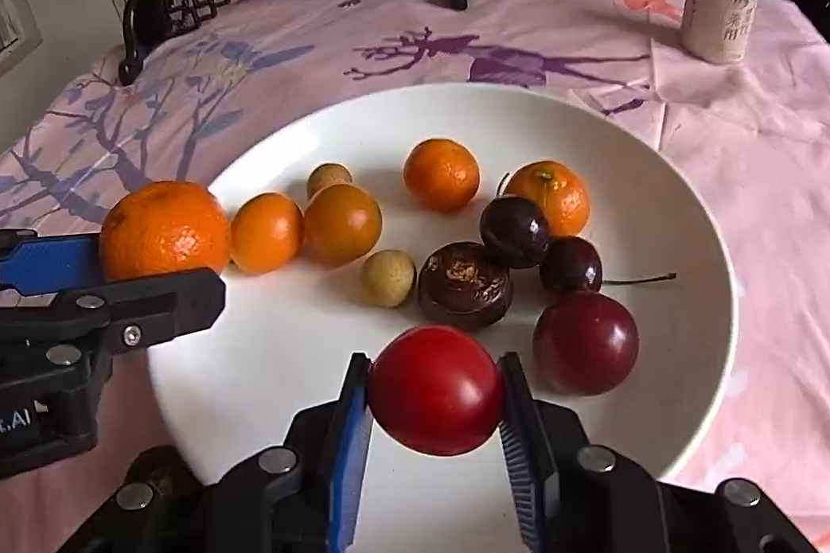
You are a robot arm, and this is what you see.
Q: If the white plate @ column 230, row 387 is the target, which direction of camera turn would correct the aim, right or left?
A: Left.
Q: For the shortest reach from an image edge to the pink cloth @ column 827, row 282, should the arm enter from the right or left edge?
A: Right.
